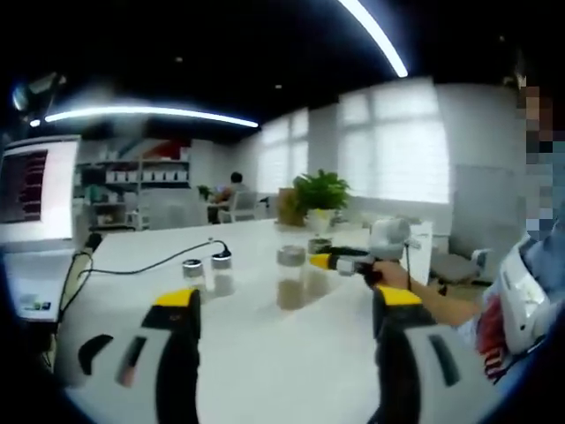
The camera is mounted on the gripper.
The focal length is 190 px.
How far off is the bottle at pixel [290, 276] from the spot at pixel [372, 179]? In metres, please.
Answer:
2.5m.
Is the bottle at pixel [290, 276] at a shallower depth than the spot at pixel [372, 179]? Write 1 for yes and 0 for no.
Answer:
1
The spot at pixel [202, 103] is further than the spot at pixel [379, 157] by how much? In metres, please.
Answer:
0.9m.
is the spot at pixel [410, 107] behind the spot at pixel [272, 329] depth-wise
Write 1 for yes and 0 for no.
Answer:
1
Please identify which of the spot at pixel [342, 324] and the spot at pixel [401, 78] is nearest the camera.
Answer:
The spot at pixel [342, 324].
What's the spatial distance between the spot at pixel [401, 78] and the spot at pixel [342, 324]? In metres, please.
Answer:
3.1m.
